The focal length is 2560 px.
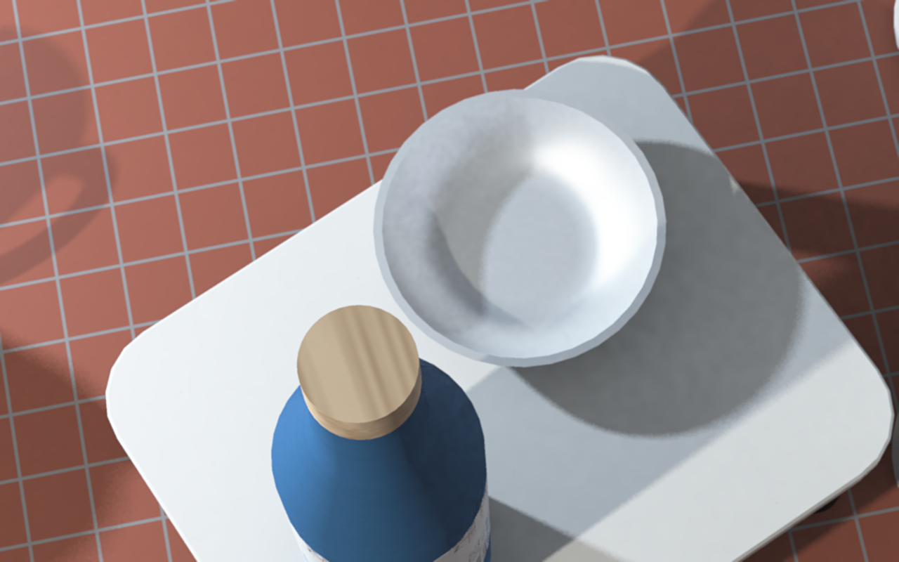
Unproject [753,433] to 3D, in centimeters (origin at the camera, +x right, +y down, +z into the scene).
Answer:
(10.2, 5.1, 85.6)

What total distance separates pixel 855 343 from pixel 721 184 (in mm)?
72

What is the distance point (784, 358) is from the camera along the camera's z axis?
2.832 feet

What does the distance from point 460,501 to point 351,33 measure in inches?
13.20

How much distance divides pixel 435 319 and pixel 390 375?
22.8 cm

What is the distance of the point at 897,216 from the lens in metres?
0.97

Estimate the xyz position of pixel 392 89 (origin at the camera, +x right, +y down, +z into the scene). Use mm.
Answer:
(-22, -74, 990)

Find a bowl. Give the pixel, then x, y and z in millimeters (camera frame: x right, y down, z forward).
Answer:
(519, 227), at (24, -18, 876)

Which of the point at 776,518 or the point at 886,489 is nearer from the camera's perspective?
the point at 776,518

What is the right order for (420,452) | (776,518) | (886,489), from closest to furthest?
(420,452), (776,518), (886,489)

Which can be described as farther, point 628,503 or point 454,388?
point 628,503

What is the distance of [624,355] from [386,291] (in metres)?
0.08

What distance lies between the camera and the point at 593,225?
875 millimetres

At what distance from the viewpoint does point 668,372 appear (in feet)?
2.83

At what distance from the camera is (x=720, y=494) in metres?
0.85

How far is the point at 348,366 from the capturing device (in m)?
0.63

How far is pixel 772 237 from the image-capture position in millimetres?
876

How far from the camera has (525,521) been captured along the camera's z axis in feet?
2.79
